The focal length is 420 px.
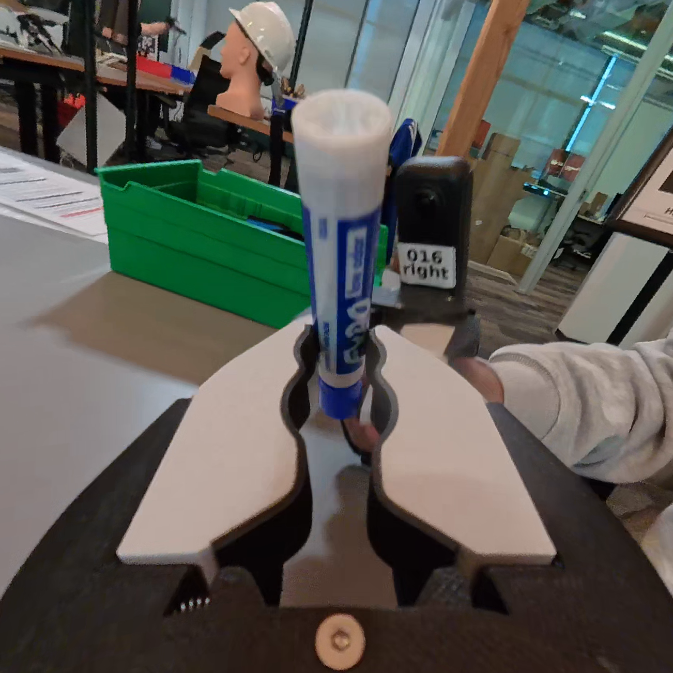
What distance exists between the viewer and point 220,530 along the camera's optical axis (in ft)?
0.215

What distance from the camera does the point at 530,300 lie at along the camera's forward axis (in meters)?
3.811

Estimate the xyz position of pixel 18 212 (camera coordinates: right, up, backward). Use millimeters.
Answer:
(-382, 146, -522)

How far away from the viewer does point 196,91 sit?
3207 mm

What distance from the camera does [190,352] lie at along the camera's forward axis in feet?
1.217

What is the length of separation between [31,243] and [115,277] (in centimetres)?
10.1

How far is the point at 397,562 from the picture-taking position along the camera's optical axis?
0.238 ft

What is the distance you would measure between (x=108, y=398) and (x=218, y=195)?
38.6cm

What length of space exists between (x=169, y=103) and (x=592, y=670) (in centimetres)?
400.2

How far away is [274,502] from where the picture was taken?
0.070m

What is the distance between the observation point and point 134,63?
4.270ft

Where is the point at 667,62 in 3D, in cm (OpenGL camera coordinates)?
(305.6, 250.0, -390.9)

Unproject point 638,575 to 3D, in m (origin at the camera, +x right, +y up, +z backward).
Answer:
(0.044, -0.035, -0.057)

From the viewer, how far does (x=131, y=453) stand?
0.081 metres

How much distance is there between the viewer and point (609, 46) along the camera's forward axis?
4.791 m
